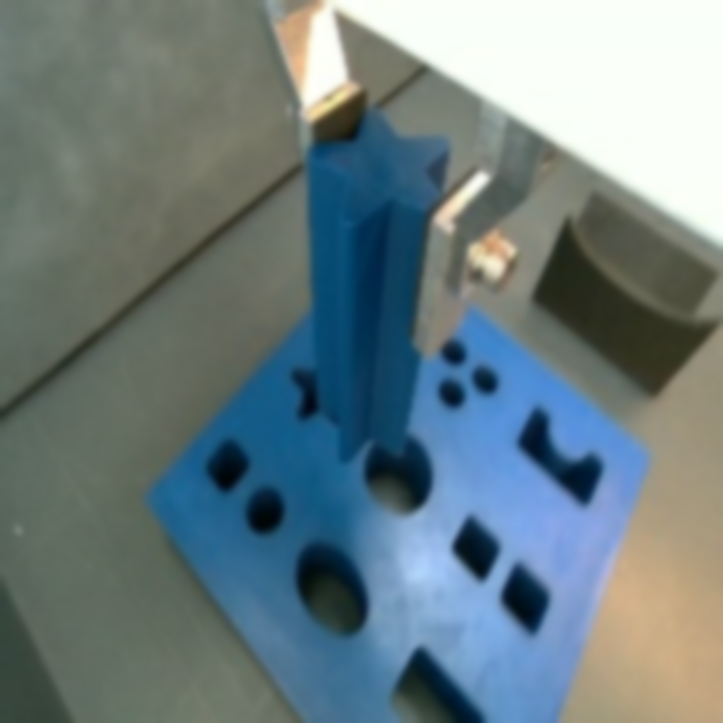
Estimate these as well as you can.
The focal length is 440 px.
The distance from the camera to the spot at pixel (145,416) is 34 cm.
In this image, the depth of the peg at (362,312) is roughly 13 cm.
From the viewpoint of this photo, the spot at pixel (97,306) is 36 cm away.
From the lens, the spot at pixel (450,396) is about 32 cm away.
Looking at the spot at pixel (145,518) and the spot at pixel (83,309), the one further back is the spot at pixel (83,309).
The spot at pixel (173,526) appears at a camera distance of 25 cm.
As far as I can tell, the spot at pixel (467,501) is 27 cm from the camera.
